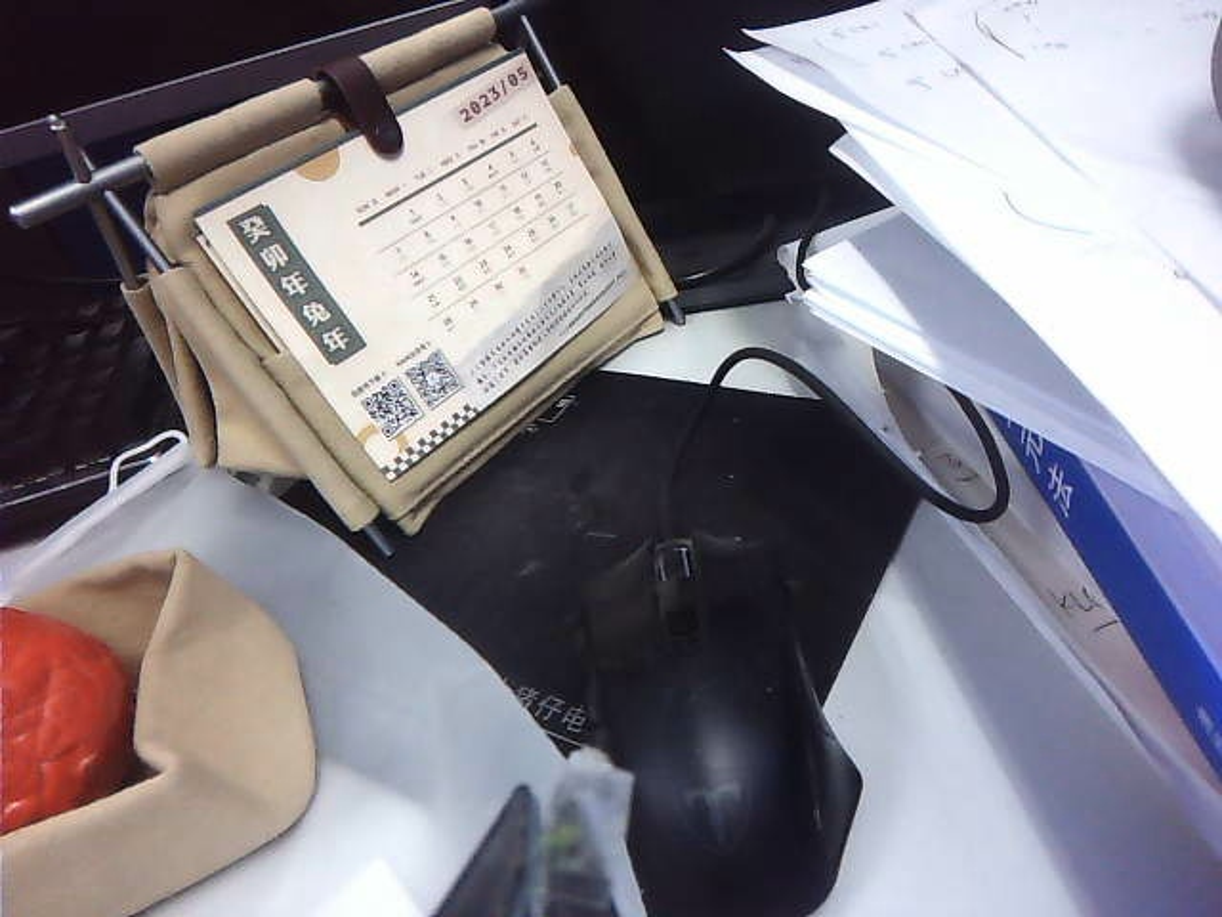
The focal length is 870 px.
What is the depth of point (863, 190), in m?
0.428
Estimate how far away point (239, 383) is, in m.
0.301
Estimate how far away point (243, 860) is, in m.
0.236
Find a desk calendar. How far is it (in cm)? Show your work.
Pixel: (422, 276)
Endpoints: (356, 137), (497, 397)
Size in the image = sqrt((497 - 356)^2 + (397 - 137)^2) = 296 px
Physical size: about 11.1 cm
Distance = focal length * physical size / size in the image = 870 * 11.1 / 296 = 32.6 cm
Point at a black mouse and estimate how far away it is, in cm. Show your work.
Pixel: (701, 692)
Endpoints: (616, 760), (818, 703)
Size in the image = sqrt((818 - 616)^2 + (760 - 703)^2) = 210 px
Physical size: about 5.0 cm
Distance = focal length * physical size / size in the image = 870 * 5.0 / 210 = 20.7 cm
